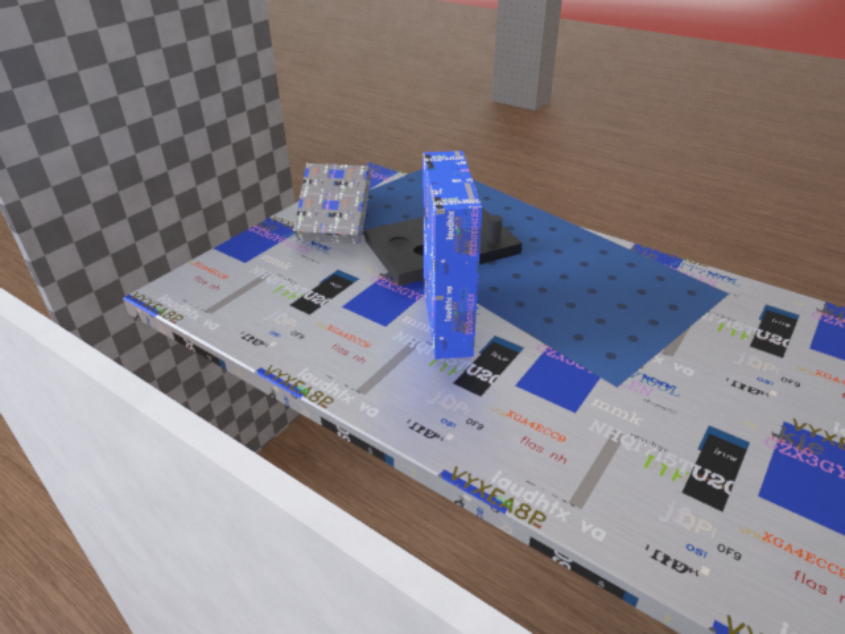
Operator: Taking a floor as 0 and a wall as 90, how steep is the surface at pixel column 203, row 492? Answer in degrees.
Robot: 90 deg.
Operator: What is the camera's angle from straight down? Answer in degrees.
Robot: 52 deg.
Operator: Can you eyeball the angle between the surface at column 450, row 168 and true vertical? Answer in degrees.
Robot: 90 deg.
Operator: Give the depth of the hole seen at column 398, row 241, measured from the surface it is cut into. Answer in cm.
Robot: 0.3cm.
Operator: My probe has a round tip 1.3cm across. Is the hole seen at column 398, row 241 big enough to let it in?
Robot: Yes.
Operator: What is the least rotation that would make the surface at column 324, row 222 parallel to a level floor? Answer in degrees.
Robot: 30 deg.
